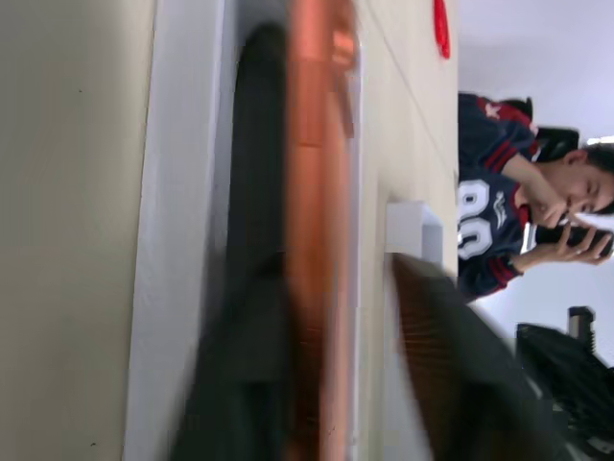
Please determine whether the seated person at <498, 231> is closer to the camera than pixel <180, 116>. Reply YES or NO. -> NO
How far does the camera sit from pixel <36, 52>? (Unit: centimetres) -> 7.4
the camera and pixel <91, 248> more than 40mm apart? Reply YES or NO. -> YES
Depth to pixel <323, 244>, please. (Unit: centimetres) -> 7.4
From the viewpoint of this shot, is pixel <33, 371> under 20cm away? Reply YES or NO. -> YES
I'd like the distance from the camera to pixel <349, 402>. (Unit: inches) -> 3.4
